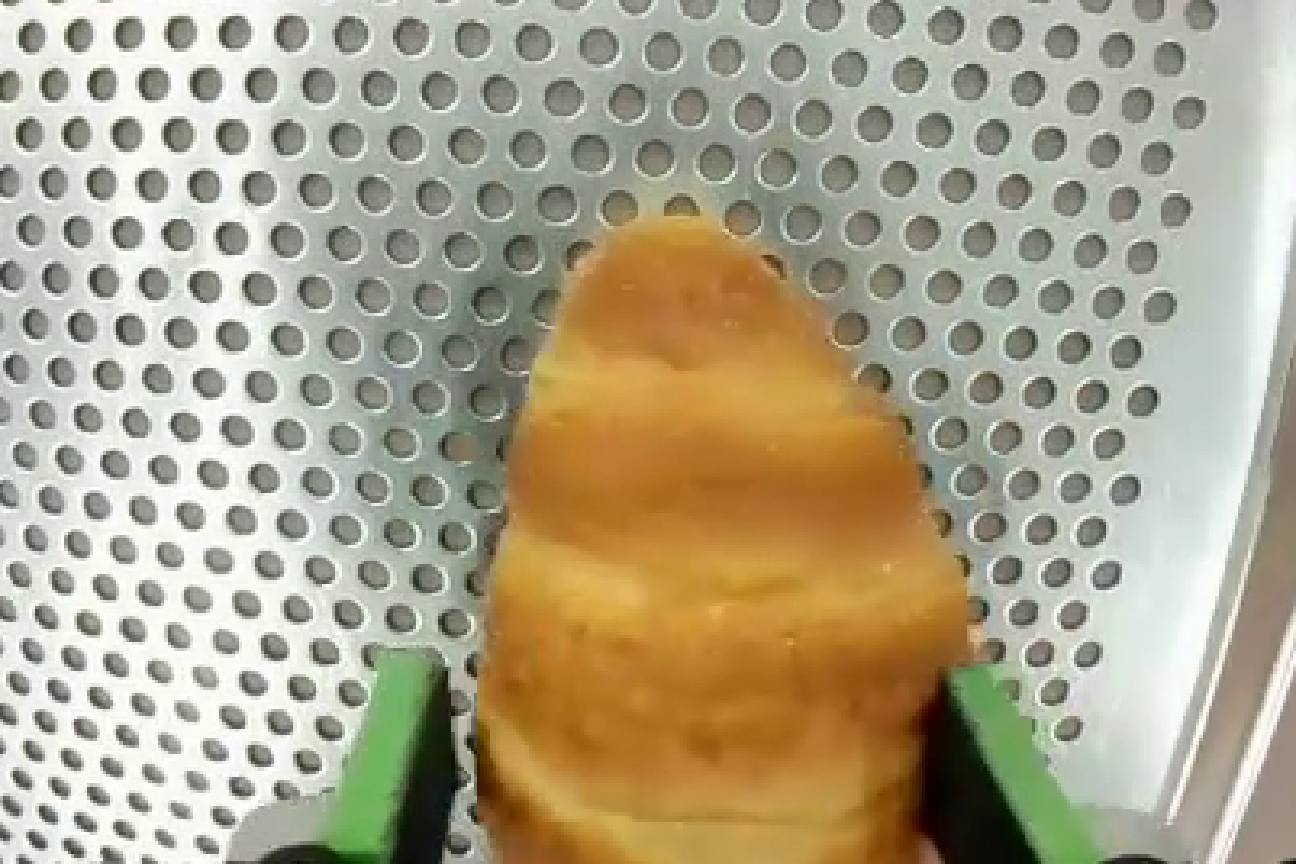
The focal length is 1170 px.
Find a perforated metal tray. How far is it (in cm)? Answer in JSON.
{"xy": [178, 33], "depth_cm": 14.4}
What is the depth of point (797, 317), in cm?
13.2
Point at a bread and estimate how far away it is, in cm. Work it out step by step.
Pixel: (730, 601)
Edges: (484, 646), (929, 695)
Span in the image = √((929 − 484)² + (695 − 646)²) = 448 px
Real span ≈ 5.2 cm
Distance from the camera = focal length × real span ÷ span in the image = 1170 × 5.2 ÷ 448 = 13.6 cm
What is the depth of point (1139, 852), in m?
0.098
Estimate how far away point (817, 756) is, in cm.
12.6
